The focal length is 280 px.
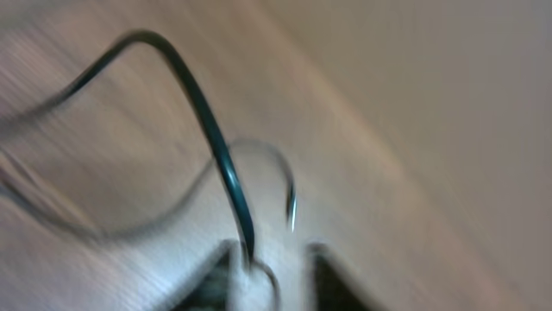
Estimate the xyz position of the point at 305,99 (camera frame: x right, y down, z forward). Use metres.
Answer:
(0.046, -0.089, 0.447)

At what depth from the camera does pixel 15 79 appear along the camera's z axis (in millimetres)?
286

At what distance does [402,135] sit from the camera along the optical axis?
472 mm

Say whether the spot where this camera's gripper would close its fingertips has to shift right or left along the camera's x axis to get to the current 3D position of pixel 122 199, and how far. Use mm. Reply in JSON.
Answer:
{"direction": "left", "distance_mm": 167}

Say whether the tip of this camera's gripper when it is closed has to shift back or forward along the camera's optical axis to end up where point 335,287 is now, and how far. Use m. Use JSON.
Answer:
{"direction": "back", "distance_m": 0.022}

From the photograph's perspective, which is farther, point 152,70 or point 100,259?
point 152,70

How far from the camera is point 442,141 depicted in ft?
1.43

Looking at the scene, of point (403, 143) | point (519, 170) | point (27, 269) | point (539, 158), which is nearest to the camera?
point (27, 269)

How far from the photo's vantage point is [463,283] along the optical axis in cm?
51.8

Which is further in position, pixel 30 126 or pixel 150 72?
pixel 150 72

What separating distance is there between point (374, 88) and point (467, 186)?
0.757 feet

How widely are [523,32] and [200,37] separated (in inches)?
14.84

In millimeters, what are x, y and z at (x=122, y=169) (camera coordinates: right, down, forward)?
(-172, 15, 311)

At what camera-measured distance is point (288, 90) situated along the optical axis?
435 millimetres

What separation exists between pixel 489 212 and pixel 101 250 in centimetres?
58.1

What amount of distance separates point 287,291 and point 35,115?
0.35 metres

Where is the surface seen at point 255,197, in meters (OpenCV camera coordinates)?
(-0.028, 0.055, 0.374)

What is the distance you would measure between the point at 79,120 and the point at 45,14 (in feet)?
0.42

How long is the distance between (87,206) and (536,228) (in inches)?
25.18

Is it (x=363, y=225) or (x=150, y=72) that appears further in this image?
(x=363, y=225)

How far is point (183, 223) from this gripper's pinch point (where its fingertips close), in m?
0.26

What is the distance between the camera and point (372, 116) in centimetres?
48.2

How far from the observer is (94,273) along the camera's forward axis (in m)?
0.28

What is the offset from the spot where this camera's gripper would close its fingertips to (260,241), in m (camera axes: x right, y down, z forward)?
(-0.021, 0.077, 0.268)

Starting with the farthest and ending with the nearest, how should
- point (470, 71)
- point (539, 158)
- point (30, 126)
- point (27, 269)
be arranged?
point (539, 158) → point (470, 71) → point (30, 126) → point (27, 269)

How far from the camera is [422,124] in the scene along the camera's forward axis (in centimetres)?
43.5

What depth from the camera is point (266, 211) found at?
0.38m
